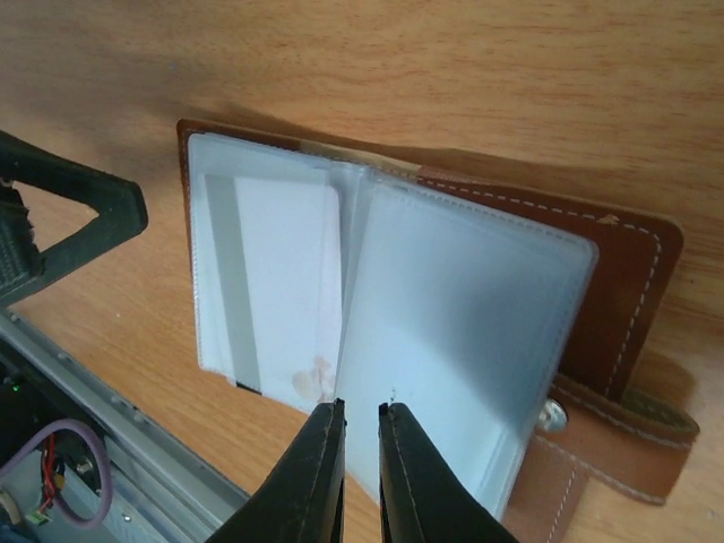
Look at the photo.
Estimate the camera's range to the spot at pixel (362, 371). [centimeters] 13.6 cm.
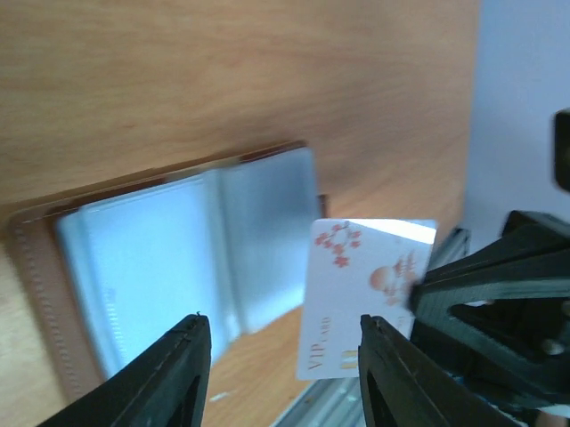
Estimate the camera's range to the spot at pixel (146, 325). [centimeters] 14.3 cm.
